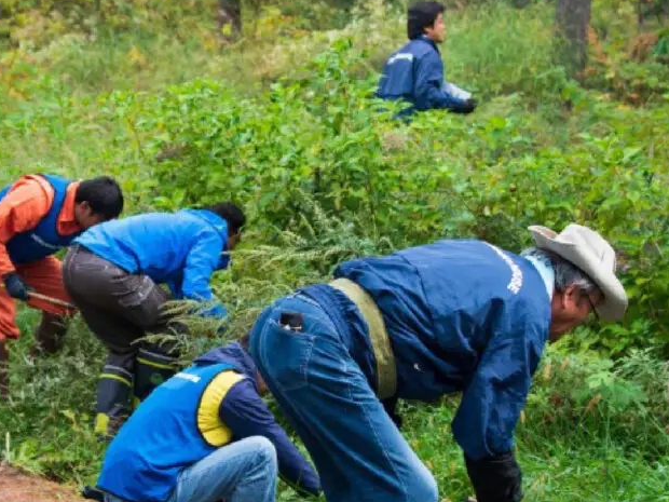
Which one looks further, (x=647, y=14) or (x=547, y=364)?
(x=647, y=14)

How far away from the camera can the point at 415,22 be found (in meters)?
10.8

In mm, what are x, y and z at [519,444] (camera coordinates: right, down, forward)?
(964, 1007, 7230)

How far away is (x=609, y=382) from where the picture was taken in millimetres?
6787

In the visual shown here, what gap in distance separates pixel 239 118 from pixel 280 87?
418 mm

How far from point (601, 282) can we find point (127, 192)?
6.23 meters

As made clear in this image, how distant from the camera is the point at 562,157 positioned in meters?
8.98

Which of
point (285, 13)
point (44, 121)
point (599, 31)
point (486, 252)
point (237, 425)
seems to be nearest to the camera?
point (486, 252)

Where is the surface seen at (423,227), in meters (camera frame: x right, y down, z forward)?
(0.57, -0.15, 8.80)

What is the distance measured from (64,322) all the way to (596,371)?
432 cm

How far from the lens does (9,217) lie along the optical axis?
9.35m

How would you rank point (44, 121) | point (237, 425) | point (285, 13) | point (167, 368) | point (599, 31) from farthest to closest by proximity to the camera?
point (285, 13)
point (599, 31)
point (44, 121)
point (167, 368)
point (237, 425)

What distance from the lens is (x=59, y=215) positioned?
948 cm

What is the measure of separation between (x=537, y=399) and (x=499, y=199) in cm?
189

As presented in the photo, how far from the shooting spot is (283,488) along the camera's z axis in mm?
7157

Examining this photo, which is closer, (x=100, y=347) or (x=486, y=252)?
(x=486, y=252)

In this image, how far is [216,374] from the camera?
6.37 metres

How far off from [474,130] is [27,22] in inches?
587

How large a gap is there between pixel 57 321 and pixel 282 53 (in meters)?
7.80

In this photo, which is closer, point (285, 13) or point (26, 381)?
point (26, 381)

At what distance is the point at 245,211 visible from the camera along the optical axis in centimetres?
935

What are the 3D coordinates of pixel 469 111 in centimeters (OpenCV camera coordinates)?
(106, -109, 1083)

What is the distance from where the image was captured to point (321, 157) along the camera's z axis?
9045 mm
